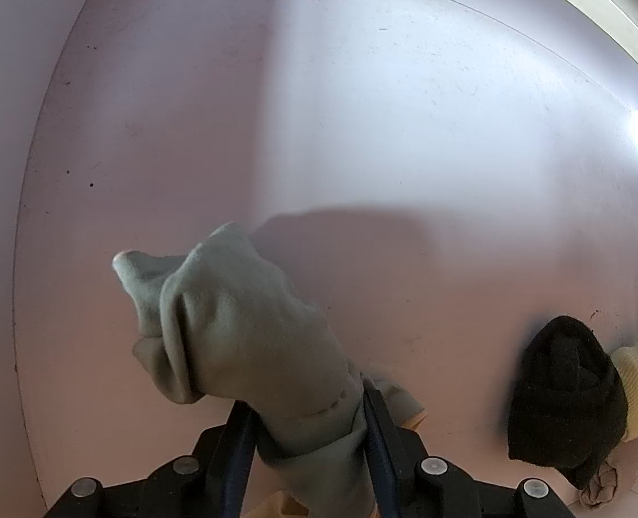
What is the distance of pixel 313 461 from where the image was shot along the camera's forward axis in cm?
9.2

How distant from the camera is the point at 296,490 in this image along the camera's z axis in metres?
0.09

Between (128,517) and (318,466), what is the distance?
0.06m

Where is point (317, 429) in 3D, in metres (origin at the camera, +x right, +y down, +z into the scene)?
(0.000, 0.050, 0.095)

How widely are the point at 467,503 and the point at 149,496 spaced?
0.07 m

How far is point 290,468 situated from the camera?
93 millimetres

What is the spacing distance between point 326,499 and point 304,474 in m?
0.01

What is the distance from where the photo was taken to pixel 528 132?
0.21 m

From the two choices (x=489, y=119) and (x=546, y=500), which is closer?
(x=546, y=500)

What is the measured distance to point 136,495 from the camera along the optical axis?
0.06m

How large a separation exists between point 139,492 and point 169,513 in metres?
0.01

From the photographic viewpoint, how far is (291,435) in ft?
0.31

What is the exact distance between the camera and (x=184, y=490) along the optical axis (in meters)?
0.06

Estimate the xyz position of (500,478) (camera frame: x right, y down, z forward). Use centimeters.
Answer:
(12.8, 14.5, 18.1)

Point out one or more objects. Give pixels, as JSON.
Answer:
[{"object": "grey-green sock-like cloth", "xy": [243, 327]}, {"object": "black sock", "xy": [565, 395]}]

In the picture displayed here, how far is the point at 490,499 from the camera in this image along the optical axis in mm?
60
